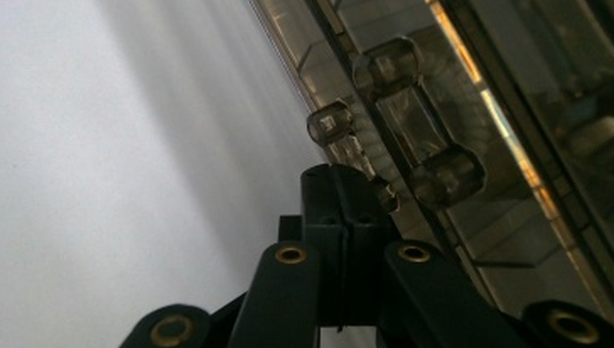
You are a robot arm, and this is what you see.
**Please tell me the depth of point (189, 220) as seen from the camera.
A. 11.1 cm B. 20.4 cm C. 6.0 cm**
A. 11.1 cm

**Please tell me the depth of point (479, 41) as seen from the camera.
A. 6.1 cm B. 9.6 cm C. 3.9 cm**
A. 6.1 cm

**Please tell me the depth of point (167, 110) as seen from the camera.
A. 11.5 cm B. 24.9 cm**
A. 11.5 cm

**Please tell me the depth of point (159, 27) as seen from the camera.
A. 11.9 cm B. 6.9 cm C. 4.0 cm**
A. 11.9 cm

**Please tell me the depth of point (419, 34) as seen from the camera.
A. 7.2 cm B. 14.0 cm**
A. 7.2 cm

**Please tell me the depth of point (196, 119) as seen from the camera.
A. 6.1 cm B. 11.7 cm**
B. 11.7 cm

